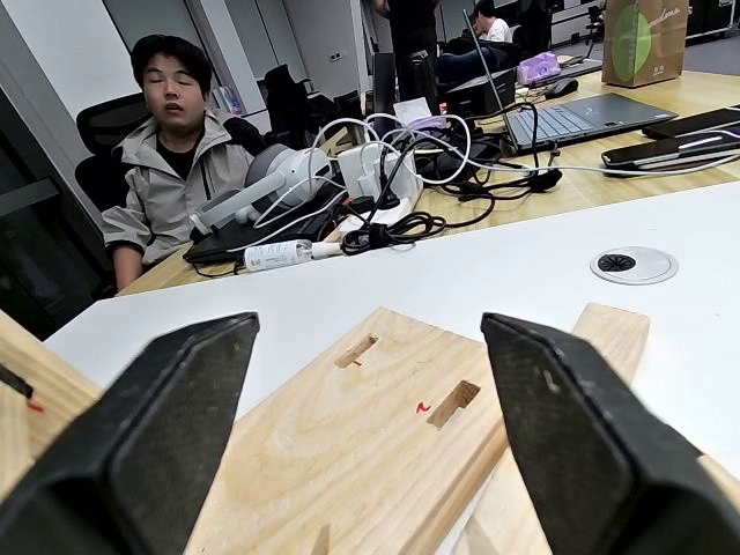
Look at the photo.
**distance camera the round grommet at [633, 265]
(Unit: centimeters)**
The round grommet at [633, 265] sits about 29.1 centimetres away.

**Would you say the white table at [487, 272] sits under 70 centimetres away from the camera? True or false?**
True

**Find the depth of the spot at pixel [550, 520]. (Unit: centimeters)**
It's roughly 6.9 centimetres from the lens.

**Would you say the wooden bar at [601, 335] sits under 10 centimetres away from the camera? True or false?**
False

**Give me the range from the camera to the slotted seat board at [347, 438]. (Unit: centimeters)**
Approximately 20.0 centimetres.

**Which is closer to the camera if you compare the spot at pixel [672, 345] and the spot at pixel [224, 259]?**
The spot at pixel [672, 345], by the look of it.

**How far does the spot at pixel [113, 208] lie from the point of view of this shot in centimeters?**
Its depth is about 91.5 centimetres.

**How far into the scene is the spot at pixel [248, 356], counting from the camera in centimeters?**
Looks like 9.4 centimetres.

